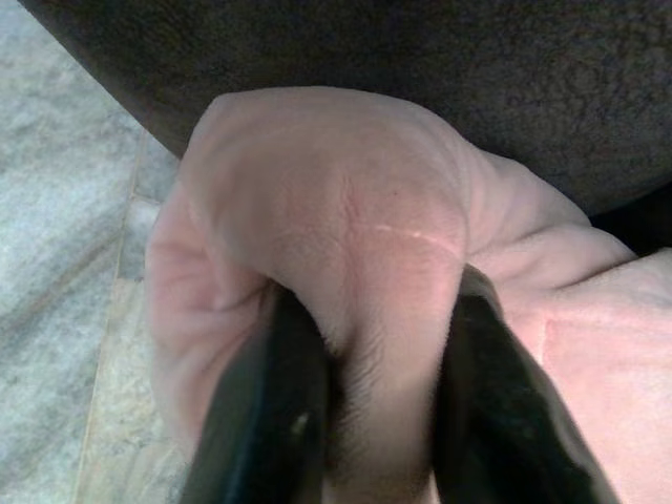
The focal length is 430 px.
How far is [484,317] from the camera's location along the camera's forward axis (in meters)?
0.062

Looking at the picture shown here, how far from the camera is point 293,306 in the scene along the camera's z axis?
0.209 feet

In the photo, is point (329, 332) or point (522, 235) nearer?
point (329, 332)

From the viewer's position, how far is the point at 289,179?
6.8cm

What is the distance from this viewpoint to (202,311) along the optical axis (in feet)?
0.334

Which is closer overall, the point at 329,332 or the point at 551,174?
the point at 329,332

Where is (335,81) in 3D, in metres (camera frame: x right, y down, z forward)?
(-0.001, -0.043, 0.108)

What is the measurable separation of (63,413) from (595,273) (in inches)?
15.89

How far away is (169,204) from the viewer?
106 mm

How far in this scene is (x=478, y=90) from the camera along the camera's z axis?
11.6 centimetres

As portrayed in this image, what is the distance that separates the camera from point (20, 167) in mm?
395

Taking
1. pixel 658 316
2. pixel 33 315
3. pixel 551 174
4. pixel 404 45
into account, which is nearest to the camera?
pixel 404 45

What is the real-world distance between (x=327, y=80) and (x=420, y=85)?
0.98 inches

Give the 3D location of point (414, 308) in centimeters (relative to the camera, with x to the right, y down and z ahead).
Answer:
(1.1, 0.8, 5.8)

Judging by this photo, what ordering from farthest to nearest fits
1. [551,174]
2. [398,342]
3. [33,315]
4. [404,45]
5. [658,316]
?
[33,315] > [551,174] > [658,316] > [404,45] > [398,342]

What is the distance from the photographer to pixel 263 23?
0.095 m

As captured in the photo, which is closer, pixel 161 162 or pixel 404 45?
pixel 404 45

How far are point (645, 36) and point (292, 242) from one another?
3.97 inches

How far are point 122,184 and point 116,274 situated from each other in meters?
0.087

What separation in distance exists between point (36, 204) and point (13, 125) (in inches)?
3.25

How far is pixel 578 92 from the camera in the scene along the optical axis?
11.7cm

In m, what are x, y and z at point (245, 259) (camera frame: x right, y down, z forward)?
(-0.017, 0.002, 0.076)

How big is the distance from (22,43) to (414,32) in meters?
0.486
